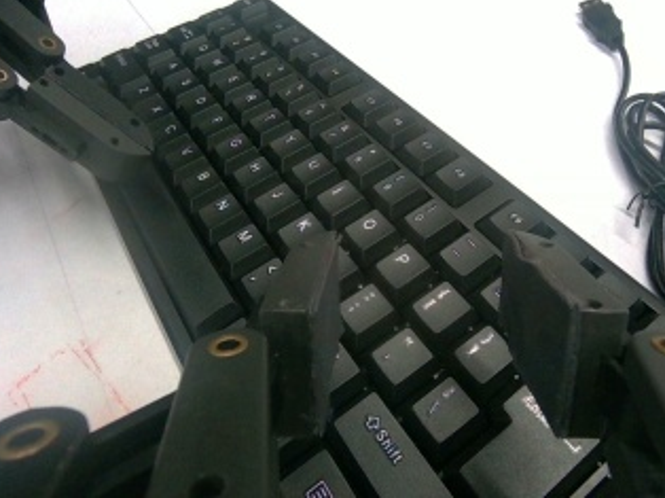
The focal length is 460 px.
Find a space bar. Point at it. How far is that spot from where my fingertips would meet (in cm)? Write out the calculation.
Where the fingertips would meet: pixel (416, 269), depth ~ 11.2 cm
Space bar: pixel (208, 308), depth ~ 14.7 cm
Forward = object depth - fingertip depth = 14.7 - 11.2 = 3.5 cm
Right of the fingertips ~ -6.4 cm
Down from the fingertips ~ 1.4 cm
Distance = sqrt(forward**2 + right**2 + down**2) = sqrt(3.5**2 + (-6.4)**2 + 1.4**2) = 7.4 cm
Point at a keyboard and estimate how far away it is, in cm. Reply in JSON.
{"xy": [297, 153], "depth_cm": 18.5}
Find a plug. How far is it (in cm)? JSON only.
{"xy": [600, 20], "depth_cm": 25.6}
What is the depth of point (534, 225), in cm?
15.3
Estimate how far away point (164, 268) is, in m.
0.16
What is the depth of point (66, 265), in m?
0.18
